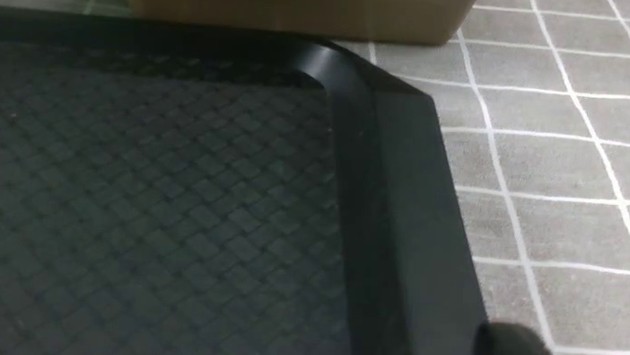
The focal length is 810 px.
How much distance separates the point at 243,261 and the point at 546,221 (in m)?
0.127

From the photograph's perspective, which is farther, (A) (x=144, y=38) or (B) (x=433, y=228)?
(A) (x=144, y=38)

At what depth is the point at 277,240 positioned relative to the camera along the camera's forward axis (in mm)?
298

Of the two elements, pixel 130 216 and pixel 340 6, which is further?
pixel 340 6

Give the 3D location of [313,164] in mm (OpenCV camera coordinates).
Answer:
(-1, -6, 334)

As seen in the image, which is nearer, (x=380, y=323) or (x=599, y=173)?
(x=380, y=323)

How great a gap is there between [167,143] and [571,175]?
6.80 inches

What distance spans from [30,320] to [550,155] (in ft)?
0.747

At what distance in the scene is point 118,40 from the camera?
0.375 meters

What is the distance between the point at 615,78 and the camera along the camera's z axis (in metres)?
0.416

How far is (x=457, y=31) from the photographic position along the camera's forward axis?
0.433 meters

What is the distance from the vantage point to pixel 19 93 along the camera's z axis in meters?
0.343

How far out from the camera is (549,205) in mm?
338

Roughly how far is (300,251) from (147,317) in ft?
0.199

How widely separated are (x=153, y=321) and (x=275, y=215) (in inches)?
2.55

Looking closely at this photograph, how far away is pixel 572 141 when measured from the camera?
372 mm

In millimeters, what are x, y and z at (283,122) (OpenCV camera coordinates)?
(-14, -24, 352)

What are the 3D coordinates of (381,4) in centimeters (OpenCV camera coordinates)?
(3.2, -8.4, 39.4)

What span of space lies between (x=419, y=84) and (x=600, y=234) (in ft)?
0.366

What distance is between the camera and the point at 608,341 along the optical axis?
0.290 m

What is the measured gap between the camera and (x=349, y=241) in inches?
11.87
